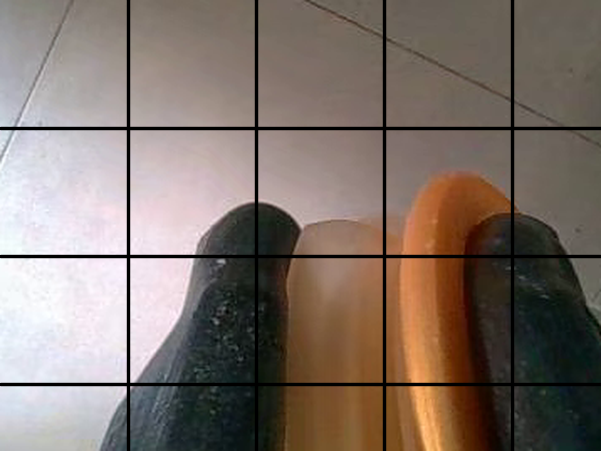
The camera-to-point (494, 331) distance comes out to 0.07 m.
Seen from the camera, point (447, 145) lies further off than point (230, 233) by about 0.59 m.
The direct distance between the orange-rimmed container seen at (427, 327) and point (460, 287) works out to 0.01 m.
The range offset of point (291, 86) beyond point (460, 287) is 0.60 m.
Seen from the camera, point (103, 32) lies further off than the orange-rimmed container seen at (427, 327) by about 0.62 m.
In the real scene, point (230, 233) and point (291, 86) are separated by 0.61 m, point to point.
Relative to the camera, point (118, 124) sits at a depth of 0.70 m.
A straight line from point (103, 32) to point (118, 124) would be 0.09 m long.
